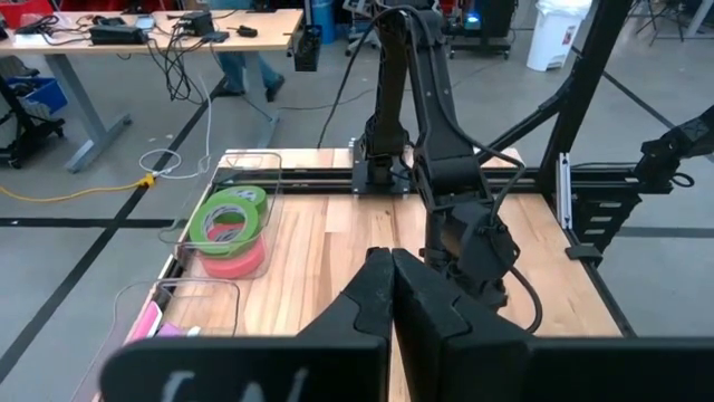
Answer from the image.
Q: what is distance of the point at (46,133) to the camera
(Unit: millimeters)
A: 2611 millimeters.
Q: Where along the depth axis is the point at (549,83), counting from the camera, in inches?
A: 130.9 inches.
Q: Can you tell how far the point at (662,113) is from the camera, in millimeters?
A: 2885 millimeters.
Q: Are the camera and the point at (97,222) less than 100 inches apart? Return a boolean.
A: True
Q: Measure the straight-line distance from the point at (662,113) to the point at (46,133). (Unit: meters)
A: 4.746 meters.
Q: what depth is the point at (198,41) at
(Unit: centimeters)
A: 188.9 centimeters.
